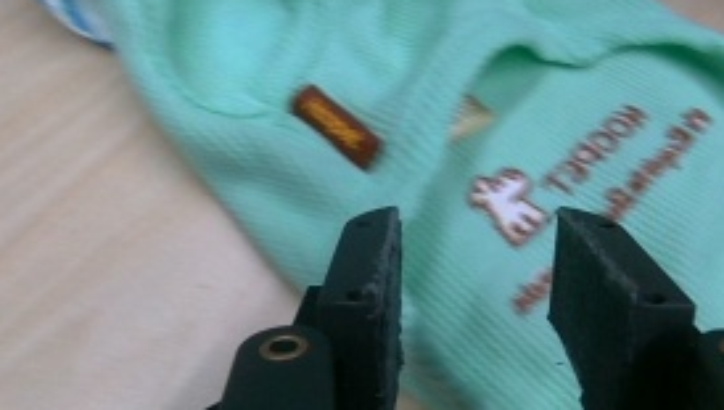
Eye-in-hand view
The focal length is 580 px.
Which is more close to camera, the spot at pixel column 566, row 212 or the small brown label at column 336, row 128?
spot at pixel column 566, row 212
As seen in the photo, which lies farther from the camera: the spot at pixel column 587, row 347 or the spot at pixel column 603, row 175?
spot at pixel column 603, row 175
Check whether the spot at pixel column 675, row 408 lies at a greater depth than the spot at pixel column 405, row 242.
No
Report the depth value at the shirt at column 606, row 152. Report lengths in inches. Digits only.
6.6
In this photo, does the spot at pixel column 585, row 345 lie less than 2 inches from the point the shot was taken from?
No
Please report the distance between the lens and the spot at pixel column 281, row 345. Report lengths in inches. Digits only.
2.9
Any idea how far the spot at pixel column 585, row 345 is from the shirt at column 606, row 152? Report lengths in inches. Digits only.
3.9
